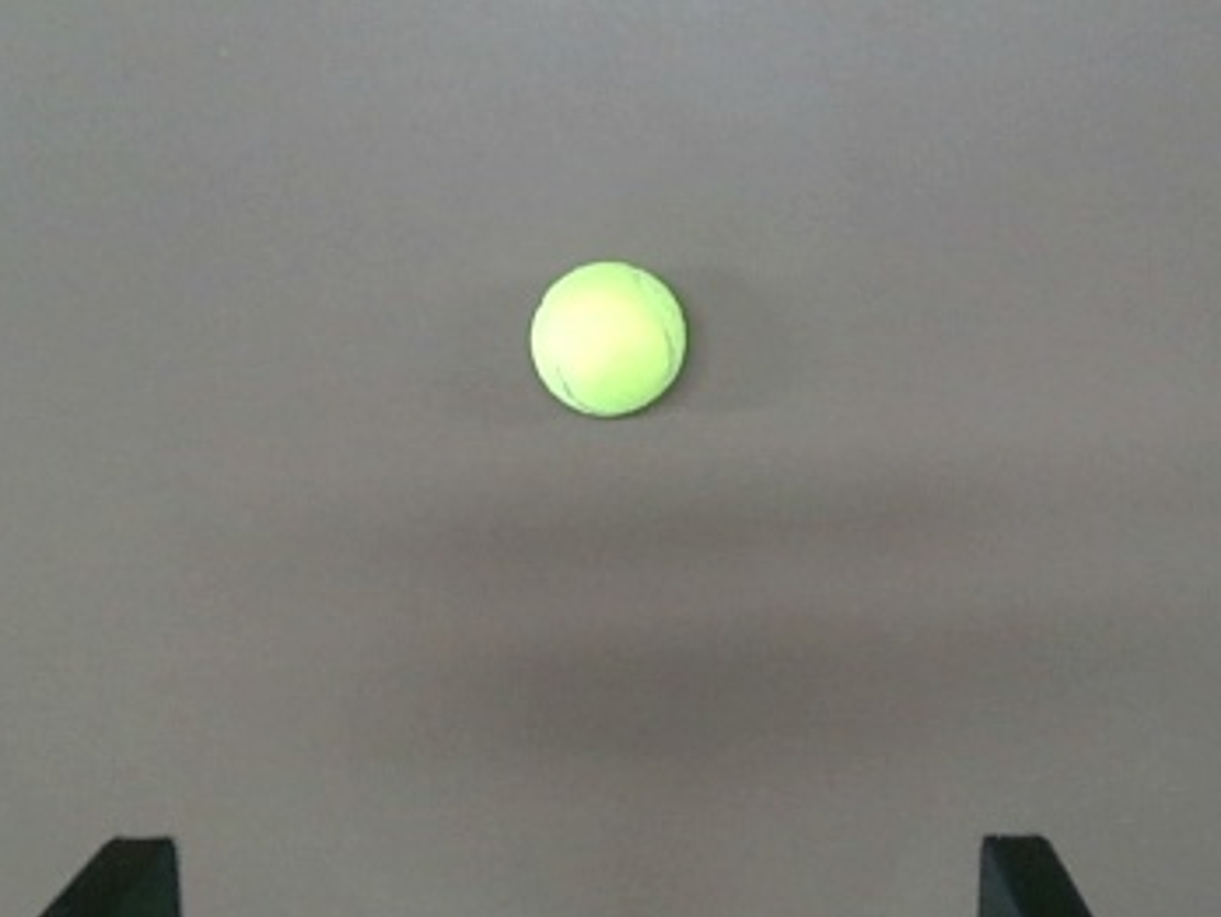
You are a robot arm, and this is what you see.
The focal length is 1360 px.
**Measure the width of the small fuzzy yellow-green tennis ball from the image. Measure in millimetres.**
64 mm

